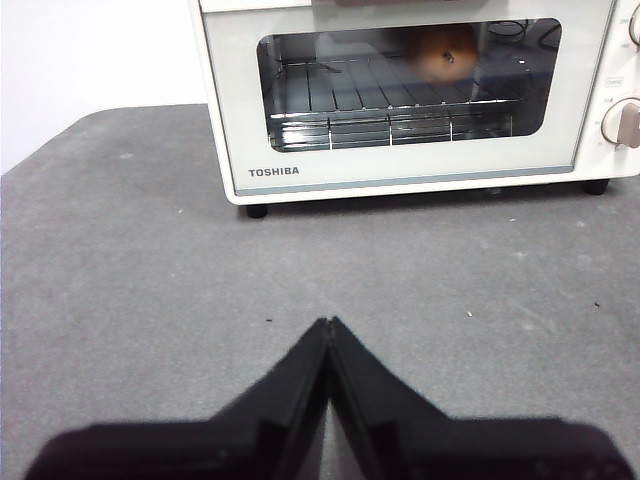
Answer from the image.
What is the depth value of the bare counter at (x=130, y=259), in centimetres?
37.2 centimetres
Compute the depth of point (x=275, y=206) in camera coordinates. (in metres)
0.434 metres
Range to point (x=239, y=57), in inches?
12.9 inches
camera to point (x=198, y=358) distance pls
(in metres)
0.278 metres
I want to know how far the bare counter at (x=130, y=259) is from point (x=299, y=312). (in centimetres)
15.9 centimetres
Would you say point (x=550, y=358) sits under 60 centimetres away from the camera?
yes
